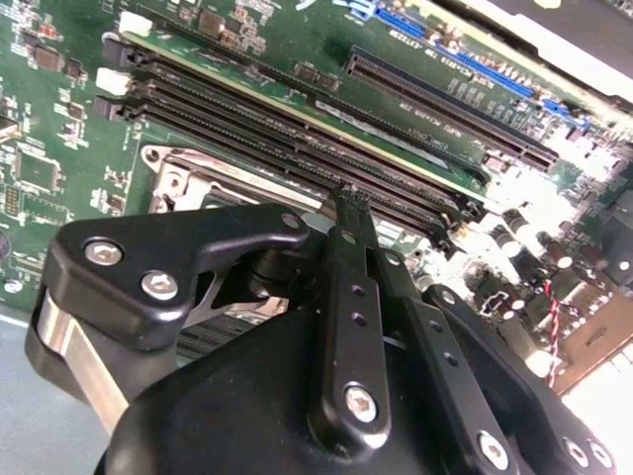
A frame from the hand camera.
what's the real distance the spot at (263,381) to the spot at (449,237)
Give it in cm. 12.3cm.
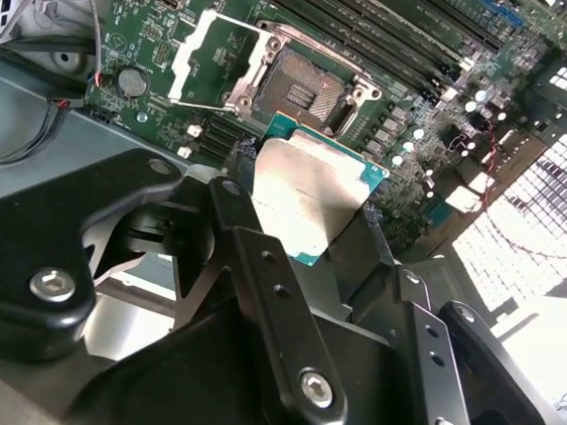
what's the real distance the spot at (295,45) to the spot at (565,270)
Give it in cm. 22.1cm.
